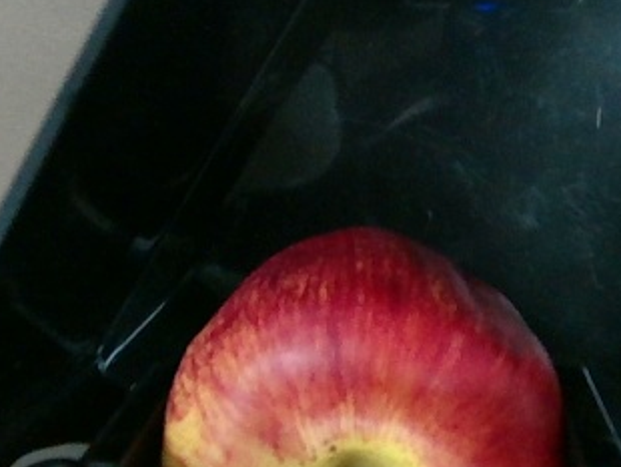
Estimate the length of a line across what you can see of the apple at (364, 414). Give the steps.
Actual size: about 6.5 cm
Endpoints: (165, 414), (561, 414)
Apparent size = 561 - 165 = 396 px
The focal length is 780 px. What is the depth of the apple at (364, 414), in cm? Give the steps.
Distance = focal length * actual size / apparent size = 780 * 6.5 / 396 = 12.8 cm
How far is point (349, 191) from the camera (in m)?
0.24
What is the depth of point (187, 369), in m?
0.13
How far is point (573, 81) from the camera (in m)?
0.23
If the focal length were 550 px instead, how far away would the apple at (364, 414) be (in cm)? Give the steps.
Distance = focal length * actual size / apparent size = 550 * 6.5 / 396 = 9.0 cm
